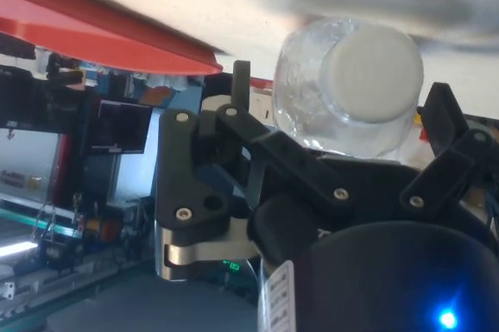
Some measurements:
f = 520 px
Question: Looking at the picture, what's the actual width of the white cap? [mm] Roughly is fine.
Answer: 31mm

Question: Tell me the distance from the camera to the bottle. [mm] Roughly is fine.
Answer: 170mm

